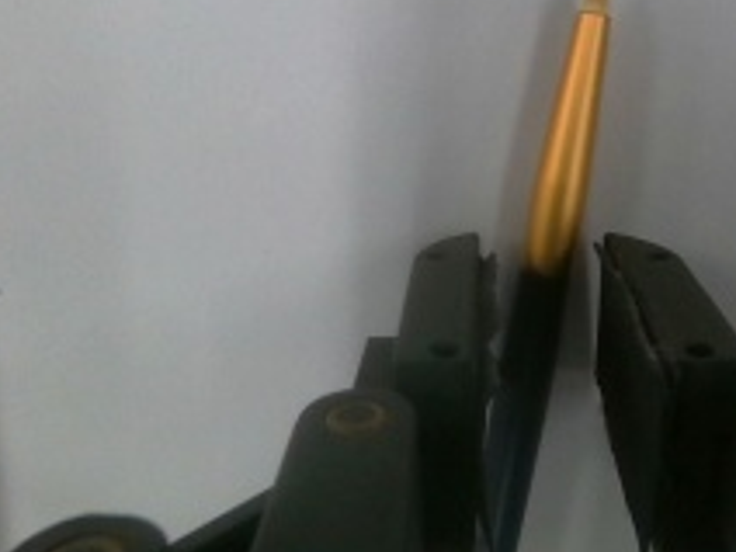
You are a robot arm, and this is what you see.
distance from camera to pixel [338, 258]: 11.1 cm
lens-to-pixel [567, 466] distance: 11.6 cm
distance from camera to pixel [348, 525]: 5.6 cm
